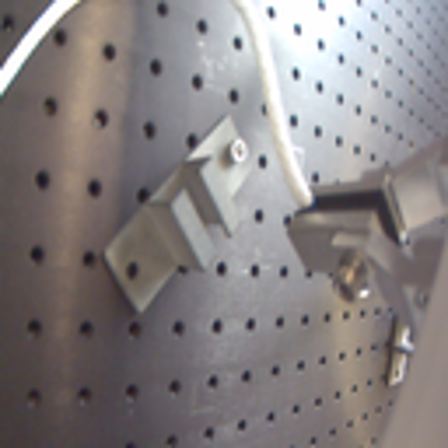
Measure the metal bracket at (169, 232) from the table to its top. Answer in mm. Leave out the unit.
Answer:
29
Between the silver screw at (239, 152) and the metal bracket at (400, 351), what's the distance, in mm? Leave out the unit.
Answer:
236
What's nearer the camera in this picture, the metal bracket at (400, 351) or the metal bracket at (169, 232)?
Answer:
metal bracket at (169, 232)
